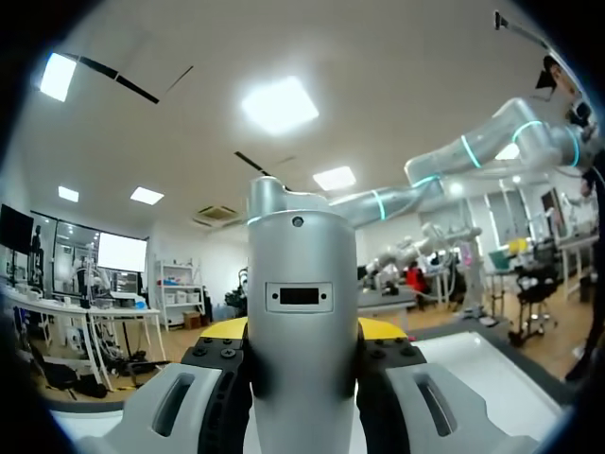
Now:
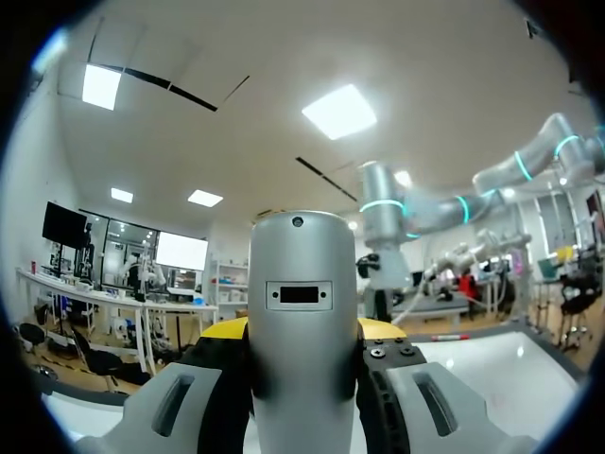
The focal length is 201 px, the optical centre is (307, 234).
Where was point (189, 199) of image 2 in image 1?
[132, 196]
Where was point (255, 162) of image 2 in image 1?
[194, 157]
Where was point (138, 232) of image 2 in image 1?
[85, 233]
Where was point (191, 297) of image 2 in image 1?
[133, 301]
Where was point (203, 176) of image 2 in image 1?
[145, 173]
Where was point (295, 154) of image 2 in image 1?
[234, 149]
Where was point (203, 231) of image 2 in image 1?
[146, 230]
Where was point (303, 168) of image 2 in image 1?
[242, 163]
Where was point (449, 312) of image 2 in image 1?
[396, 307]
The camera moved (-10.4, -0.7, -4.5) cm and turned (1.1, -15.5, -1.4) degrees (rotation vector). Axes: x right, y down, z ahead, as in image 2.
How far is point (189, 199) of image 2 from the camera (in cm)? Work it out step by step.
Same point in image 1: (132, 196)
Lens distortion: too large to triangulate
Depth by eye: about 349.1 cm
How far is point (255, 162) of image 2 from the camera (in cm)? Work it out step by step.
Same point in image 1: (194, 157)
Lens distortion: too large to triangulate
Depth by eye: about 266.7 cm
